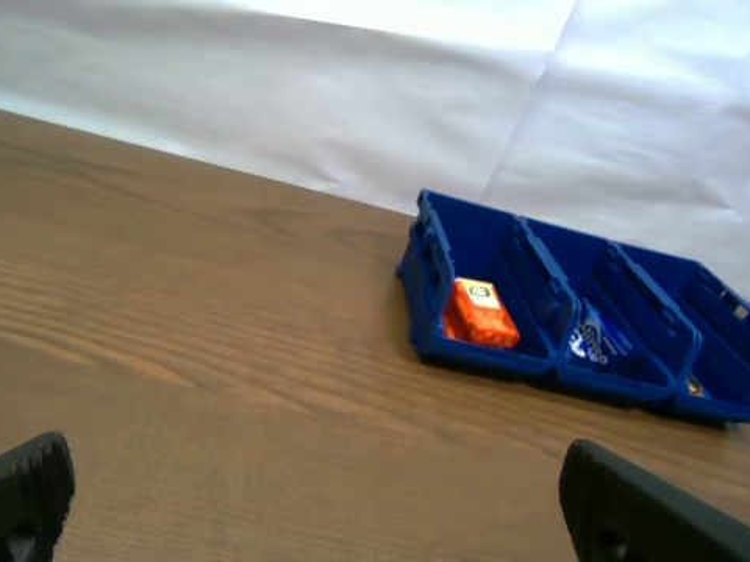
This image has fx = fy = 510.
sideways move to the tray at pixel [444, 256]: right: 85 mm
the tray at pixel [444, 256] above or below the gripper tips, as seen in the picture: above
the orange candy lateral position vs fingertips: right: 115 mm
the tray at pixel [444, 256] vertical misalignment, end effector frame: down: 78 mm
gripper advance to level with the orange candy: 275 mm
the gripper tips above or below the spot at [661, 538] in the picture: above
